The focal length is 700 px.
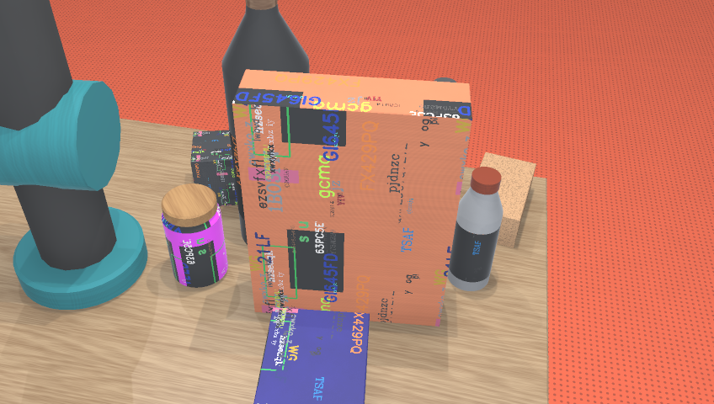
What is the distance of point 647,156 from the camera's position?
2.005 metres

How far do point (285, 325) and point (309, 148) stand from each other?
162 mm

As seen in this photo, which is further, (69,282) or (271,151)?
(69,282)

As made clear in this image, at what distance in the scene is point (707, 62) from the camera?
243.6 centimetres

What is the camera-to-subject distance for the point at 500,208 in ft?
2.377

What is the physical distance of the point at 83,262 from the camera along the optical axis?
0.746 meters

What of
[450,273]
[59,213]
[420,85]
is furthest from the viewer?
[450,273]

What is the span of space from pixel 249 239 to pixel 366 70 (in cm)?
172.9

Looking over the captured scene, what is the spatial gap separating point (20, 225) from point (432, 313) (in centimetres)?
51.2

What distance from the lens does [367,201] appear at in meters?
0.639

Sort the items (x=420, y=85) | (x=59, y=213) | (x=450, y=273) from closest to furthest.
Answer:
(x=420, y=85)
(x=59, y=213)
(x=450, y=273)

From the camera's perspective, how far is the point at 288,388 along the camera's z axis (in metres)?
0.579

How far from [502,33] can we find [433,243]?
2.064 metres

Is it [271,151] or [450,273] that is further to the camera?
[450,273]

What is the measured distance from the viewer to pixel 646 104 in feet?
7.275

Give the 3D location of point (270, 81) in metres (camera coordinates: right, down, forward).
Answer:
(-0.075, -0.106, 0.608)

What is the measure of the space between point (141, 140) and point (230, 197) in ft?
0.661

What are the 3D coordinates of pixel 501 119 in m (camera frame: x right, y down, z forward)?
(0.444, -0.255, 2.135)

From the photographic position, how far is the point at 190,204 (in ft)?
2.369

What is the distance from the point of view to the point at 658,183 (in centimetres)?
191.4

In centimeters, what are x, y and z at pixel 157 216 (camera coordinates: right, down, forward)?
(-24.9, 1.8, 86.8)

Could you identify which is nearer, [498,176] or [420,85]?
[420,85]

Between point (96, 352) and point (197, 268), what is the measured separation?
0.131 meters
